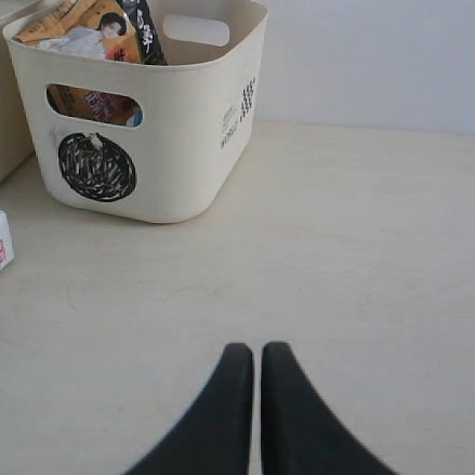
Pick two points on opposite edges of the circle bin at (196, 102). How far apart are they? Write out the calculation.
True size ≈ 21.4 cm
Edge pixels: (26, 111), (253, 111)
Size in pixels = 253 − 26 = 227 px
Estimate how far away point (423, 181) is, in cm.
56.7
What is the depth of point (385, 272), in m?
0.435
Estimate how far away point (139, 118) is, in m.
0.413
